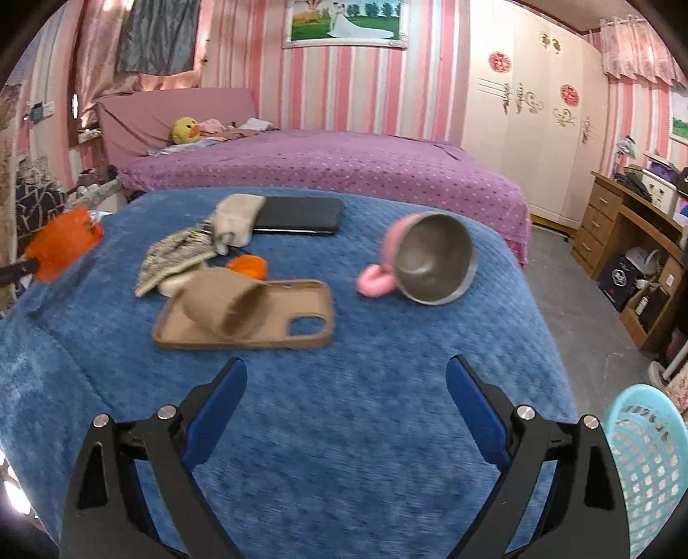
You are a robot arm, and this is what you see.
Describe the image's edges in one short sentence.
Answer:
The corners are cut off by a dark, curved border.
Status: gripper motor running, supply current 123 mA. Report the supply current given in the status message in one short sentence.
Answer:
The supply current is 123 mA.
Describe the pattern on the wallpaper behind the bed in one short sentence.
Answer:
It has vertical stripes in pink, red and white.
dist the spot seen at (224, 305) to the beige cloth seen at (234, 217)? Roughly is fine. Tell me briefly.
Answer:
Roughly 7 inches.
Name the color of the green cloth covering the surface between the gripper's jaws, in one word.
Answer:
Blue
